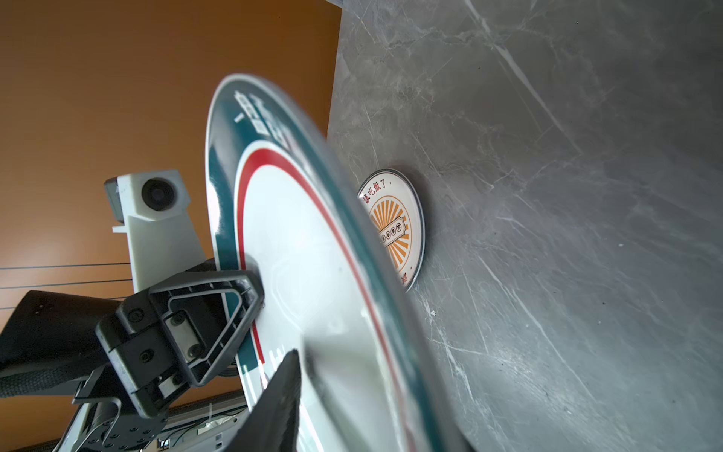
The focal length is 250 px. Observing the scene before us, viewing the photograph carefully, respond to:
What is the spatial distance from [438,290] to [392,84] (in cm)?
29.1

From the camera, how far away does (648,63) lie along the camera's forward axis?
163 millimetres

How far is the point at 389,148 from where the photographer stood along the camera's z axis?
1.299 feet

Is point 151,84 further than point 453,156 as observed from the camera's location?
Yes

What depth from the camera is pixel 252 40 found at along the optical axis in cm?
54.3

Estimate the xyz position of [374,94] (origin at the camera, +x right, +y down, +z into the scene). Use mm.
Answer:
(38, -200, 435)

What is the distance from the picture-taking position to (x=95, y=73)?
0.449 meters

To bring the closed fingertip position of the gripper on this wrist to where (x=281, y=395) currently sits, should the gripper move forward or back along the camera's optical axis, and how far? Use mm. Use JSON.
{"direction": "back", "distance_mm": 24}

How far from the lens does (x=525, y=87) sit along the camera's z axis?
226mm

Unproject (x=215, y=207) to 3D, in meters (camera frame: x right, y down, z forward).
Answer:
(-0.083, -0.006, 0.154)

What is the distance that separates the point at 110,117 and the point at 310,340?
2.006 ft

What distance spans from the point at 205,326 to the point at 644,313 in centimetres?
27.9

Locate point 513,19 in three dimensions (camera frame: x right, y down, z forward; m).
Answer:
(0.151, -0.174, 0.237)

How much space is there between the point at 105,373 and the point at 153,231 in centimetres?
11.9

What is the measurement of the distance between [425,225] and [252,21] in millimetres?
546

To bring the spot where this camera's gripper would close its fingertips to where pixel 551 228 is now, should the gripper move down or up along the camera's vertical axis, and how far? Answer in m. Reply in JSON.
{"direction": "up", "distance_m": 0.044}

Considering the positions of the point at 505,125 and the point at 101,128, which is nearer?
the point at 505,125

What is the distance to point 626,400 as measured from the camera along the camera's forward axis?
0.545ft

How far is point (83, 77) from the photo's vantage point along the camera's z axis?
44.3cm

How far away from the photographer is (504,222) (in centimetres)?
23.7

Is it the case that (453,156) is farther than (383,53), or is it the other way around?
(383,53)

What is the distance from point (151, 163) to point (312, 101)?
365mm

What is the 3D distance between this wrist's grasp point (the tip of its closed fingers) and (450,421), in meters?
0.049

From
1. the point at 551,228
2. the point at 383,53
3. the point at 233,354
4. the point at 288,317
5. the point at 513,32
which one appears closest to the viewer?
the point at 288,317

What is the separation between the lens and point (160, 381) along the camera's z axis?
0.517 feet

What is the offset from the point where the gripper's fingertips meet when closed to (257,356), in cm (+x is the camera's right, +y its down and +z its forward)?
(-5.8, 2.9, 6.2)

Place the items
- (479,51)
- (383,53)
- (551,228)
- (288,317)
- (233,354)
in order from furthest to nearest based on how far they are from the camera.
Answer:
(383,53)
(479,51)
(551,228)
(233,354)
(288,317)
